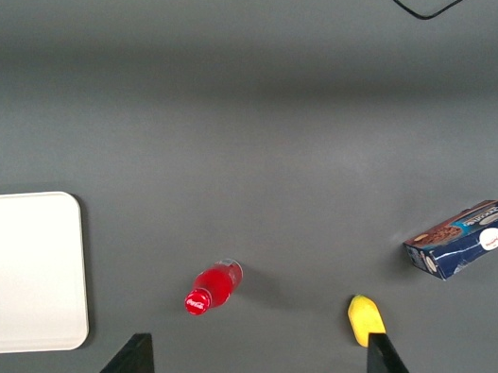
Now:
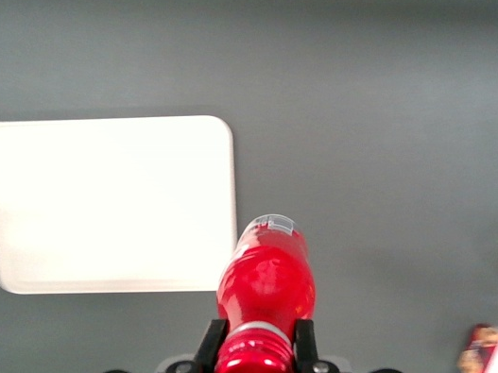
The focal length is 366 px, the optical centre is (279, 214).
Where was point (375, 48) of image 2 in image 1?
[193, 134]
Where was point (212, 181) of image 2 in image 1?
[60, 254]
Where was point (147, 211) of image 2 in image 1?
[7, 281]
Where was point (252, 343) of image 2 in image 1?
out of view
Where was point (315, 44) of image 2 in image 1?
[141, 134]
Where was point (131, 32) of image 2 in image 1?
out of view
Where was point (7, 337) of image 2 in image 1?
out of view
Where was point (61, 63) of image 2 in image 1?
out of view
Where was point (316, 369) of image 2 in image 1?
on the gripper
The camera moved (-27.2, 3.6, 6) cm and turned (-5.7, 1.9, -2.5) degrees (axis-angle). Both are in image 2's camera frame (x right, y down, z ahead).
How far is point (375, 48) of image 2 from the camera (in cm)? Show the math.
Same point in image 1: (193, 134)
Lens distortion: small
Without the rotation = (193, 134) rotated by (5.7, -1.9, 2.5) degrees = (182, 90)
Disparity in x = 182 - 375 = -193 px
Pixels from centre = 182 - 279 = -97 px
Depth = (focal length · move right - pixels from centre · move ahead) / disparity = (366 · (-27.2) - (-97) · 6) / (-193) = (-9955.2 - (-582)) / (-193) = -9373.2 / (-193) = 48.6 cm
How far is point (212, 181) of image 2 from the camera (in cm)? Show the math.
Same point in image 1: (60, 254)
Lens distortion: small
Without the rotation = (60, 254) rotated by (5.7, -1.9, 2.5) degrees = (43, 208)
Disparity in x = 43 - 212 = -169 px
Pixels from centre = 43 - 279 = -236 px
Depth = (focal length · move right - pixels from centre · move ahead) / disparity = (366 · (-27.2) - (-236) · 6) / (-169) = (-9955.2 - (-1416)) / (-169) = -8539.2 / (-169) = 50.5 cm
